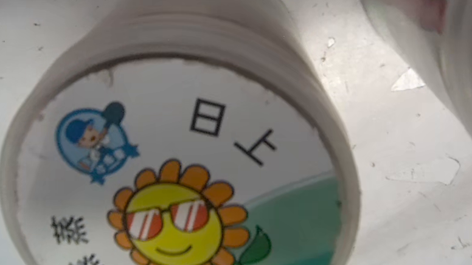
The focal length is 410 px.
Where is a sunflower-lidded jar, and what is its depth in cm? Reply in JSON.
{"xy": [178, 180], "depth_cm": 8.9}
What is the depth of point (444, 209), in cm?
19.4
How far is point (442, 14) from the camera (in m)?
0.088
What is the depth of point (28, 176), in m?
0.091
